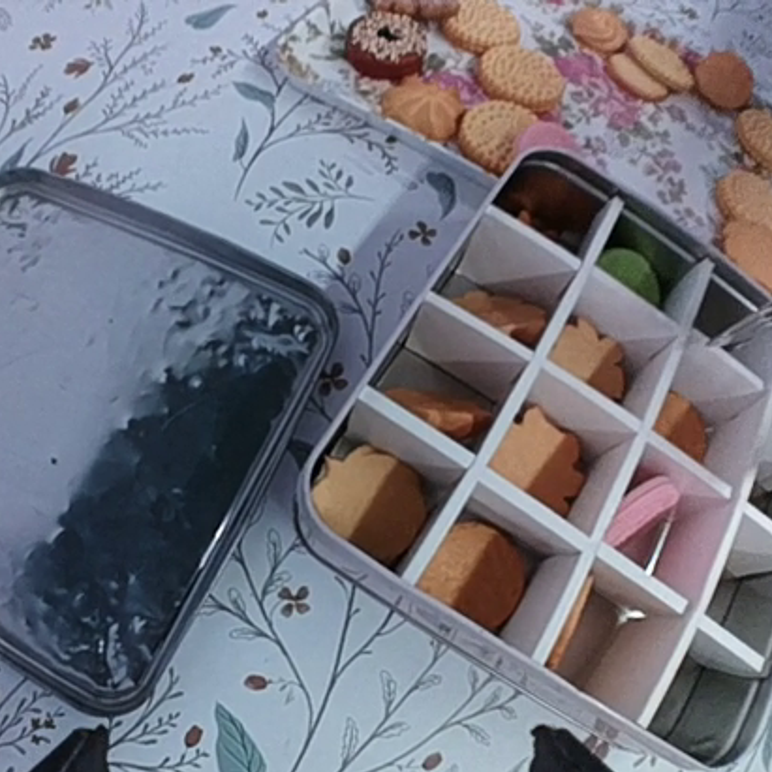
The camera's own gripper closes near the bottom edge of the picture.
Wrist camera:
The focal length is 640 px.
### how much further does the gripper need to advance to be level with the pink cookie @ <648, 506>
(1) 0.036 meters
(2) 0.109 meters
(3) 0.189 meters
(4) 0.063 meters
(2) 0.109 meters

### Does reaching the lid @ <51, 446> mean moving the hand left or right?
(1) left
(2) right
(1) left

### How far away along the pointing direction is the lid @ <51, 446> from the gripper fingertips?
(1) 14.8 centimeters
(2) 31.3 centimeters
(1) 14.8 centimeters

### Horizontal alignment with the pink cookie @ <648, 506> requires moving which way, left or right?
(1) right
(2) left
(1) right

